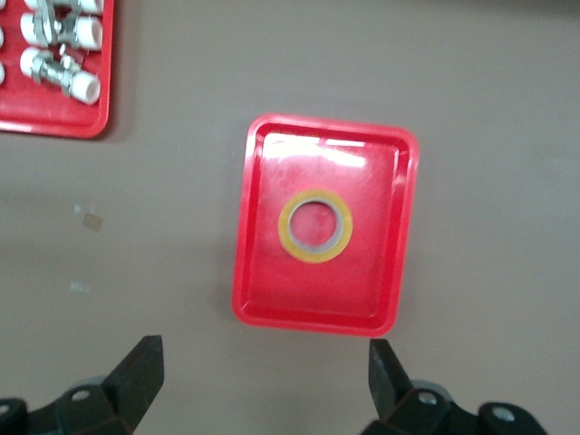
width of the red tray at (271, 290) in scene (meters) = 0.266
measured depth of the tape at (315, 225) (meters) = 0.574
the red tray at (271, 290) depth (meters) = 0.584
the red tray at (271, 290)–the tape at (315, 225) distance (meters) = 0.131
